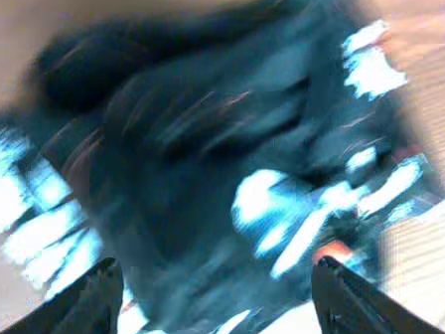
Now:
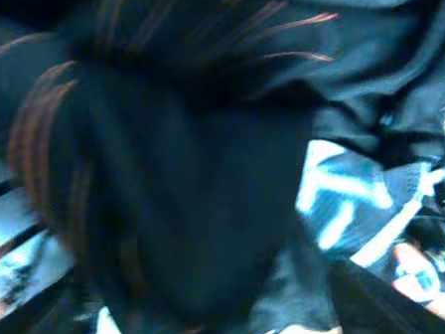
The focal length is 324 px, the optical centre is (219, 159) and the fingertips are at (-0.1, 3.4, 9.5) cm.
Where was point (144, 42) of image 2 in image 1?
[133, 123]
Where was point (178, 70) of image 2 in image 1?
[155, 138]
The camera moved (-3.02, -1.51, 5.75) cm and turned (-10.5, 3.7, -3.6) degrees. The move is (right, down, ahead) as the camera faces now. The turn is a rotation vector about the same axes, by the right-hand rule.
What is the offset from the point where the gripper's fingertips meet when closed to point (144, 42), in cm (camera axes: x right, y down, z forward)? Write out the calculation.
Match in image 1: (133, 123)
Lens distortion: small
With the camera's turn undone = (133, 123) rotated by (10.5, -3.7, 3.6) degrees = (111, 53)
Disparity in x = 111 - 144 = -33 px
Pixels from centre = 111 - 219 = -108 px
Depth = (focal length × move right - pixels from centre × move ahead) / disparity = (324 × (-3.02) - (-108) × 5.75) / (-33) = (-978.48 - (-621)) / (-33) = -357.48 / (-33) = 10.8 cm
Right of the camera = (x - centre x) × depth / focal length = (144 - 219) × 10.8 / 324 = -2.5 cm
Down from the camera = (y - centre y) × depth / focal length = (42 - 159) × 10.8 / 324 = -3.9 cm
From the fingertips = (right, down, depth) - fingertips = (-2.5, -3.9, 10.8) - (-0.1, 3.4, 9.5) = (-2.4, -7.3, 1.3) cm
Would closing now pinch that exact spot? no
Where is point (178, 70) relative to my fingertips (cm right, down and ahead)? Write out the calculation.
Match in image 1: (155, 138)
Lens distortion: small
With the camera's turn undone = (155, 138) rotated by (10.5, -3.7, 3.6) degrees = (134, 71)
Disparity in x = 134 - 178 = -44 px
Pixels from centre = 134 - 219 = -85 px
Depth = (focal length × move right - pixels from centre × move ahead) / disparity = (324 × (-3.02) - (-85) × 5.75) / (-44) = (-978.48 - (-488.75)) / (-44) = -489.73 / (-44) = 11.1 cm
Right of the camera = (x - centre x) × depth / focal length = (178 - 219) × 11.1 / 324 = -1.4 cm
Down from the camera = (y - centre y) × depth / focal length = (70 - 159) × 11.1 / 324 = -3.0 cm
From the fingertips = (right, down, depth) - fingertips = (-1.4, -3.0, 11.1) - (-0.1, 3.4, 9.5) = (-1.3, -6.4, 1.6) cm
Would closing now pinch that exact spot? no
